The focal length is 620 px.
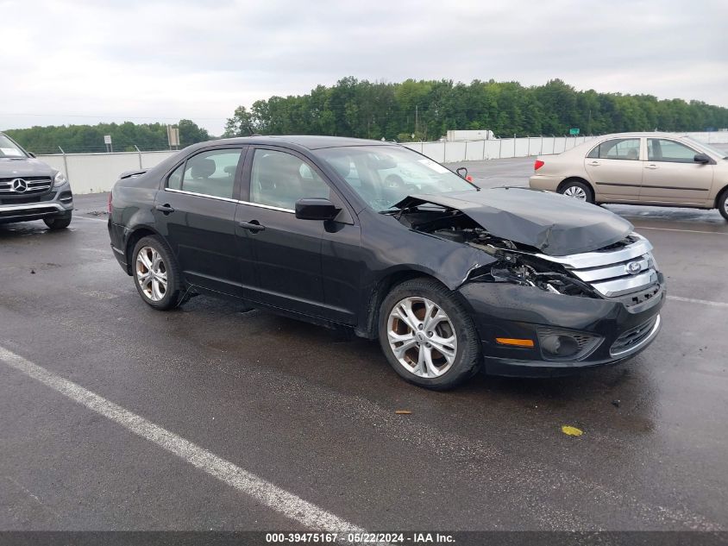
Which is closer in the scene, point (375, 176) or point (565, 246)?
point (565, 246)

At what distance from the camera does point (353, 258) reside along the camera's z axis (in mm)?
4371

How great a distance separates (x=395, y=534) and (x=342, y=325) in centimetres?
206

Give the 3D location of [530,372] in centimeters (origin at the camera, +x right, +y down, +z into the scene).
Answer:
(102, 60, 380)

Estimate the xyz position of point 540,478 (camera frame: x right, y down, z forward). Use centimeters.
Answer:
(88, 103, 313)

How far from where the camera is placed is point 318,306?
4.66m

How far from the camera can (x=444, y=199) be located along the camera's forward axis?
442 cm

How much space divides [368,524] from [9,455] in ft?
6.81

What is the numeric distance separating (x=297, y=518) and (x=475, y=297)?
5.61 feet

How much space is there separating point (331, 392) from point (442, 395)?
74cm

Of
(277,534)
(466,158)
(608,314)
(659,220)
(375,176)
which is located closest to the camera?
(277,534)

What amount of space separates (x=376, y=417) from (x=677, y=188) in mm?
9419

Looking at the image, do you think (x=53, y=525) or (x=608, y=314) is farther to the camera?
(x=608, y=314)

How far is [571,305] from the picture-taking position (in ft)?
12.1

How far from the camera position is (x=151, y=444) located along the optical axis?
11.5ft

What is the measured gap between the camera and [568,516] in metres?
2.81

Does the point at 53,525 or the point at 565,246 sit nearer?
the point at 53,525

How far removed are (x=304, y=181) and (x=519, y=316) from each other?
200 cm

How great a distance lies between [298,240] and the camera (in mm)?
4660

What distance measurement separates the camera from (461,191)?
17.2 ft

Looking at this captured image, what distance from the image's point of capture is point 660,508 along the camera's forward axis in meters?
2.84

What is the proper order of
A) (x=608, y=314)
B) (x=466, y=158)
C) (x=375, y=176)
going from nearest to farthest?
(x=608, y=314) → (x=375, y=176) → (x=466, y=158)

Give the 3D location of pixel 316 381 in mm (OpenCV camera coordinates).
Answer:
(-329, 761, 4375)
